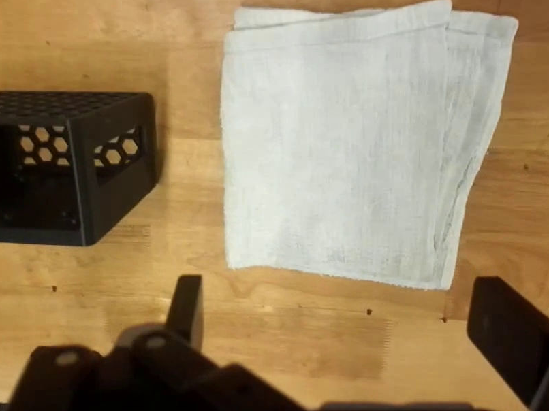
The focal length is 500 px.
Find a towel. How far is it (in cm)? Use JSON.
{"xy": [337, 145], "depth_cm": 39.6}
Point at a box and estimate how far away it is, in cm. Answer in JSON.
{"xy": [10, 173], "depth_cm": 42.3}
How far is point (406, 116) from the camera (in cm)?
38.2
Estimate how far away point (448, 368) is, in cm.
45.8
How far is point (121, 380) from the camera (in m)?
0.110
